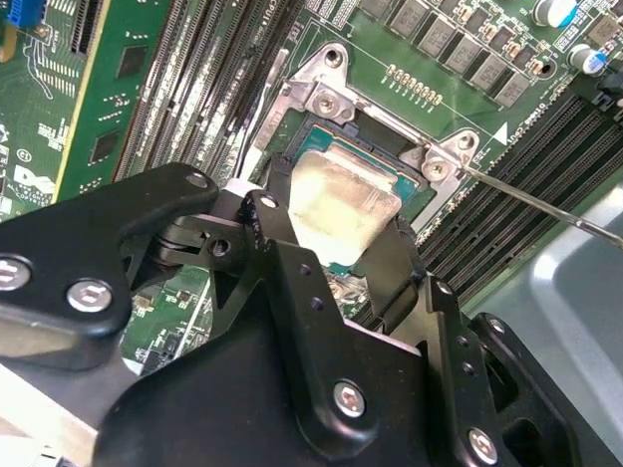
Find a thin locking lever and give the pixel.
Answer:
(530, 197)

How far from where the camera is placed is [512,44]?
121 millimetres

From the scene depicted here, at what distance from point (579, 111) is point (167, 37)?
0.137 meters

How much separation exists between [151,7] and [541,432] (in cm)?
14.3

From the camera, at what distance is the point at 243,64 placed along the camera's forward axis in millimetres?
126

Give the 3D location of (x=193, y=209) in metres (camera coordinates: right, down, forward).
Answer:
(-0.029, -0.006, 0.098)

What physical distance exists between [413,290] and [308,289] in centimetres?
5.2

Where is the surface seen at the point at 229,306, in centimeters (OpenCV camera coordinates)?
(-2.1, 1.8, 10.0)

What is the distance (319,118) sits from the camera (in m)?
0.133

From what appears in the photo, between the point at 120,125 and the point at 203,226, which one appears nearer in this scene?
the point at 203,226

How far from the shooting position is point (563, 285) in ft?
0.522

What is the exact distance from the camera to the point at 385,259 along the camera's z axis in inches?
5.63

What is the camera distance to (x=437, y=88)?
13.0 centimetres

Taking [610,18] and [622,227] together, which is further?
[622,227]

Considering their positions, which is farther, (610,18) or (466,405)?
(610,18)

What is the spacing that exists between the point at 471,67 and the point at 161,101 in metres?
0.102

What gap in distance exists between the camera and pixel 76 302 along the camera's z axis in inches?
2.29

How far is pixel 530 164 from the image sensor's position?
14.5 cm
